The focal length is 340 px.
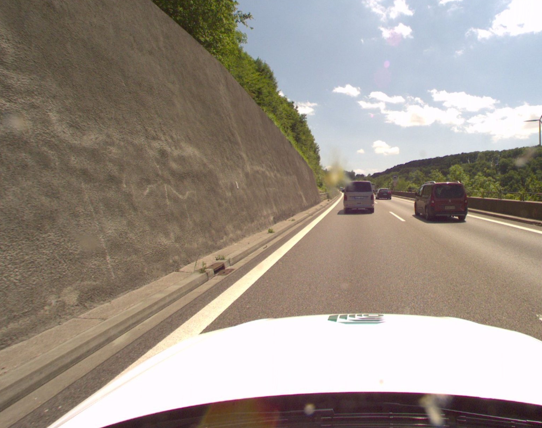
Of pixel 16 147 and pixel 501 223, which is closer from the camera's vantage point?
pixel 16 147

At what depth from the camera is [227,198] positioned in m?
9.63

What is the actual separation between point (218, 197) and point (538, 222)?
11712 millimetres

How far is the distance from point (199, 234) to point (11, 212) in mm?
3665

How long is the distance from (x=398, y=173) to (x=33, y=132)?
61.8m

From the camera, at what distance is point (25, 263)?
4.15 m

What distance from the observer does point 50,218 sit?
179 inches

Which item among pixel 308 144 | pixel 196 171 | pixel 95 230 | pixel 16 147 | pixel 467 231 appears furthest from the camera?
pixel 308 144

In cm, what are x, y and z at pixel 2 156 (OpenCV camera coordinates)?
(-264, -61, 420)

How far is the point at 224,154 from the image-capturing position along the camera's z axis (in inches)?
407

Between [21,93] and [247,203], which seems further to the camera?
[247,203]

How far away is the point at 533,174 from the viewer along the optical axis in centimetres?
2383

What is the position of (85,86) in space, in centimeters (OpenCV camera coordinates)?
(-265, -189, 572)

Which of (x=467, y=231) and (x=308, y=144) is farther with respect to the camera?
(x=308, y=144)

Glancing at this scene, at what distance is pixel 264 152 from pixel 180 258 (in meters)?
9.07

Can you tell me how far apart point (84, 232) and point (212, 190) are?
4.05 meters

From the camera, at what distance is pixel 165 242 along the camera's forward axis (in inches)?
254

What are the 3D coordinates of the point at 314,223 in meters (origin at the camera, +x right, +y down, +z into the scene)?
(1.90, 0.41, 14.42)

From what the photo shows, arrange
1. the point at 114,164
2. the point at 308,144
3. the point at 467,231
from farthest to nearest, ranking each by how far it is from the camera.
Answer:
the point at 308,144 > the point at 467,231 > the point at 114,164

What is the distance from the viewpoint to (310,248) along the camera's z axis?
858cm

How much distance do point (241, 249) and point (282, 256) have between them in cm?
106

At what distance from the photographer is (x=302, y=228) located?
12.8 meters

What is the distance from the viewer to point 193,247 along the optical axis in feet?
23.9
